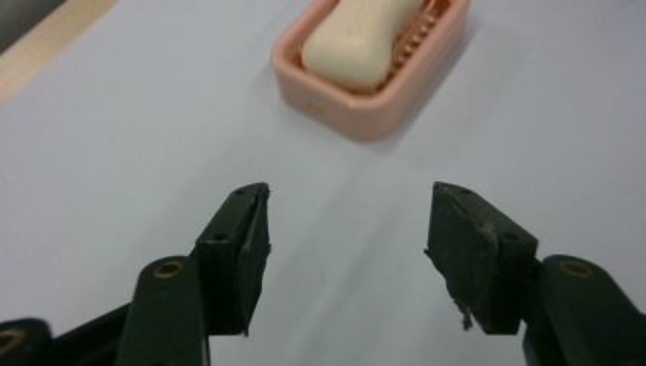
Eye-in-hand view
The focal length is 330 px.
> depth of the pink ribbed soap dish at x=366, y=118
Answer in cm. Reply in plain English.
The depth of the pink ribbed soap dish at x=366, y=118 is 19.1 centimeters.
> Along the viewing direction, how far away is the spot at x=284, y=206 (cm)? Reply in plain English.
The photo places the spot at x=284, y=206 at a depth of 19.6 centimeters.
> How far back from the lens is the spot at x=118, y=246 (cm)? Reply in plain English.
Judging by eye, the spot at x=118, y=246 is 19.6 centimeters from the camera.
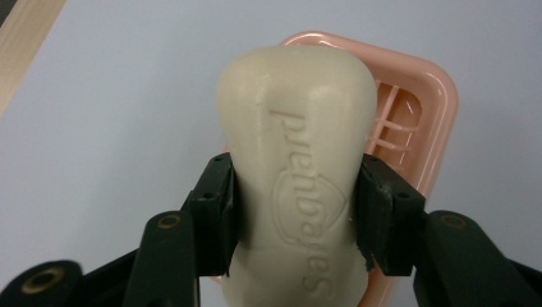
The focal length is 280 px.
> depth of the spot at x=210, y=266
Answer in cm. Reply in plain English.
The depth of the spot at x=210, y=266 is 7.4 centimeters.
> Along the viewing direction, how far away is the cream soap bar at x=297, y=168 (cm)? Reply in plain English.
The photo places the cream soap bar at x=297, y=168 at a depth of 7.9 centimeters.
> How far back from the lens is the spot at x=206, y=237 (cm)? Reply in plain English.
Judging by eye, the spot at x=206, y=237 is 7.2 centimeters from the camera.
